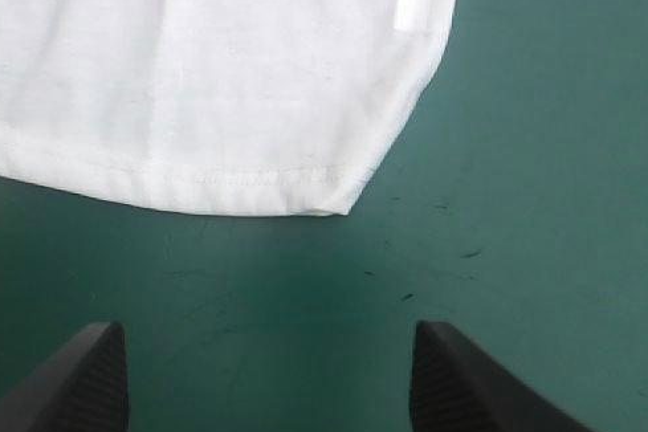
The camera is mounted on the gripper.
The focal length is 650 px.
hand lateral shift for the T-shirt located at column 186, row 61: 3.3 cm to the left.
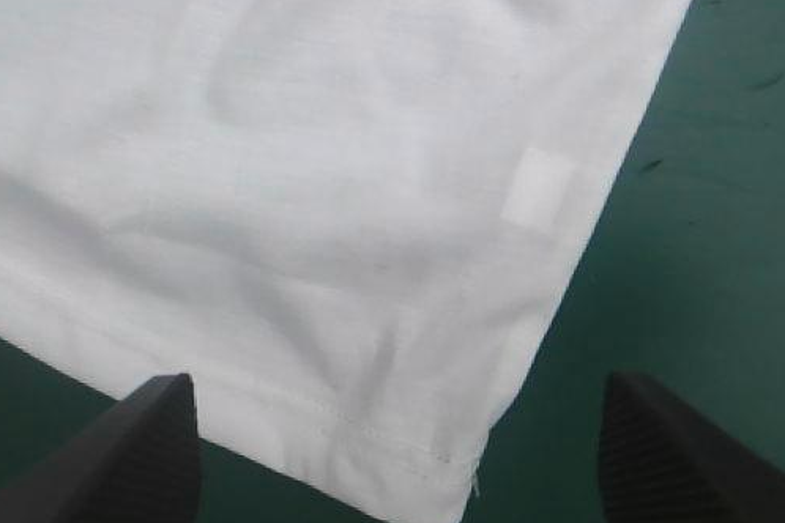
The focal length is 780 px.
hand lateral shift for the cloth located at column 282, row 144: 2.9 cm to the left.
